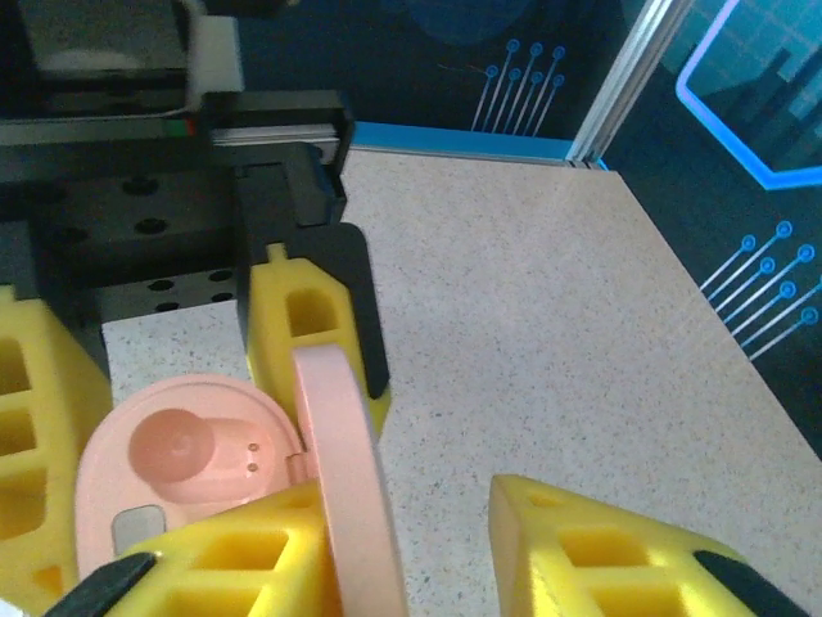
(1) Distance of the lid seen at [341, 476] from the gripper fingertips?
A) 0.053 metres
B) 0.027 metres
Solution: B
